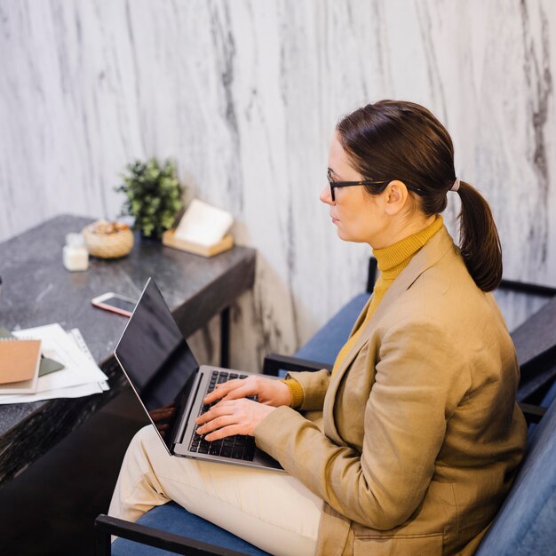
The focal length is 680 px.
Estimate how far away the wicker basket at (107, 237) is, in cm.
216.0
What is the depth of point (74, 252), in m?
2.100
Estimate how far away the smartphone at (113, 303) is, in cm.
189.2
